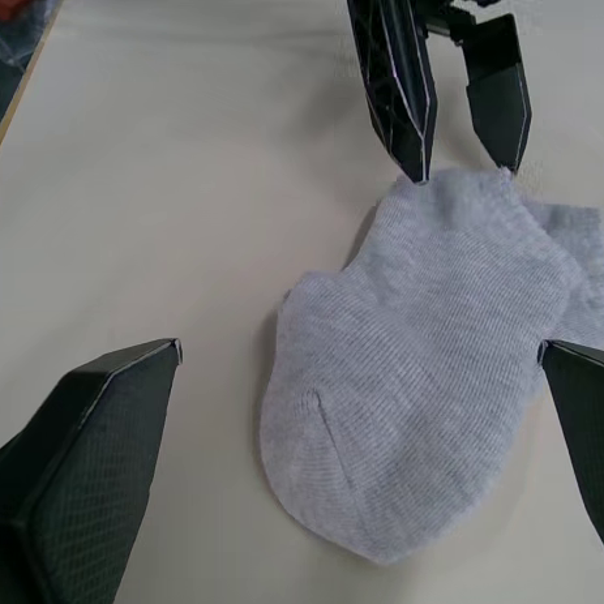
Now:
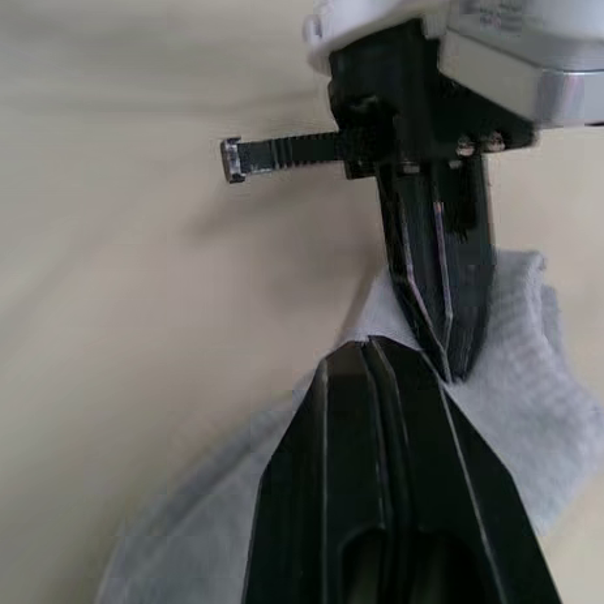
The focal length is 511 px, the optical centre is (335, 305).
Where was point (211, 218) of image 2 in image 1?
[320, 137]
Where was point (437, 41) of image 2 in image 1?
out of view
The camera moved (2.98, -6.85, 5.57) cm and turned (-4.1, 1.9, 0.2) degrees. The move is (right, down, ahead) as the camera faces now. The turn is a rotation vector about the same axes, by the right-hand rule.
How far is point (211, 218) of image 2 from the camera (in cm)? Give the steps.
Same point in image 1: (320, 137)
Lens distortion: small
Corrected for the turn = (320, 137) rotated by (4.1, -1.9, -0.2) degrees = (302, 95)
Disparity in y = 95 - 218 = -123 px
Pixels from centre = 95 - 305 = -210 px
Depth = (focal length · move down - pixels from centre · move ahead) / disparity = (511 · (-6.85) - (-210) · 5.57) / (-123) = (-3500.35 - (-1169.7)) / (-123) = -2330.65 / (-123) = 18.9 cm
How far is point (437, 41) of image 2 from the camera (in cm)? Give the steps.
Same point in image 1: out of view, so can't triangulate
Estimated depth ≈ 12.3 cm
